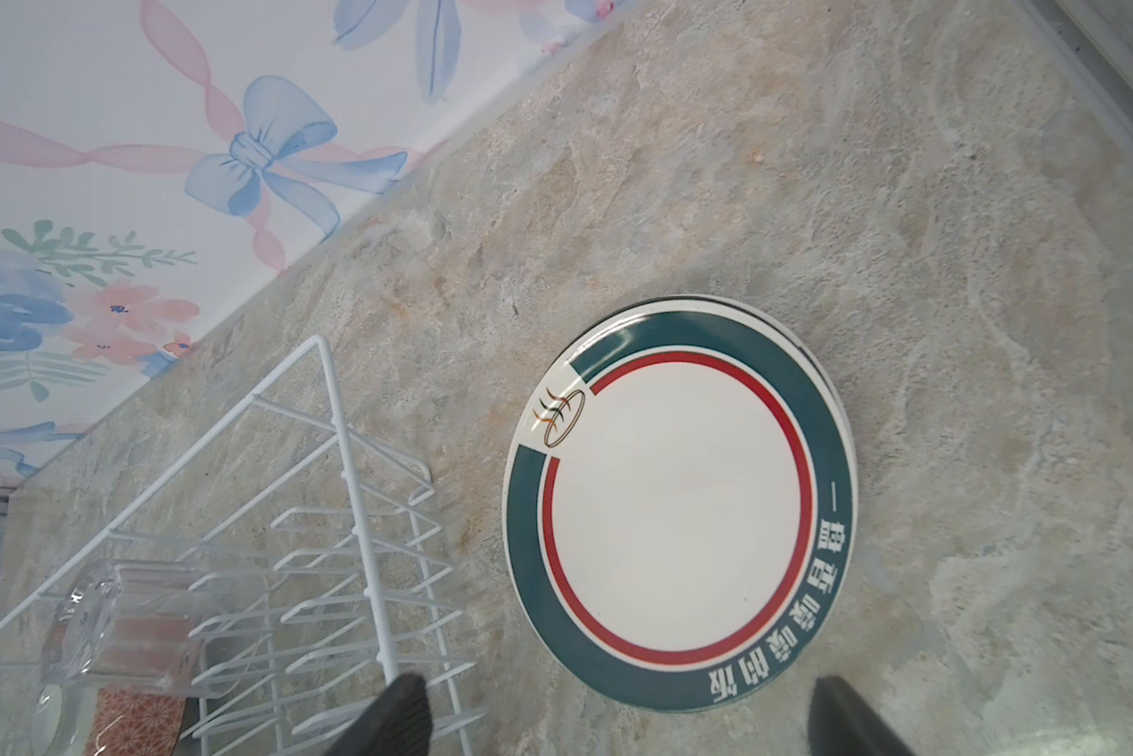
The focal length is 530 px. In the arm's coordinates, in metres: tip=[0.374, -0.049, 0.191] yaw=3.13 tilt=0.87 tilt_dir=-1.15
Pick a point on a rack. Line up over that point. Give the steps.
Rack: at (311, 629)
Where the gripper would land: (773, 629)
Gap right in the image ≈ -0.336 m
Gap up in the image ≈ -0.014 m
Image right, in the arm's axes = (cos(yaw), sin(yaw)) = (cos(3.13), sin(3.13)) = (-1.000, 0.012)
Image up, in the arm's axes = (-sin(yaw), cos(yaw)) = (-0.012, -1.000)
Move = gap right · image right + gap up · image up = -0.336 · (-1.000, 0.012) + (-0.014) · (-0.012, -1.000) = (0.336, 0.010) m
Goal = tip + move = (0.374, -0.049) + (0.336, 0.010) = (0.710, -0.039) m
Distance to move = √(0.336² + 0.010²) = 0.336 m
Already lined up (within 0.02 m)? 0.336 ≥ 0.02, so no
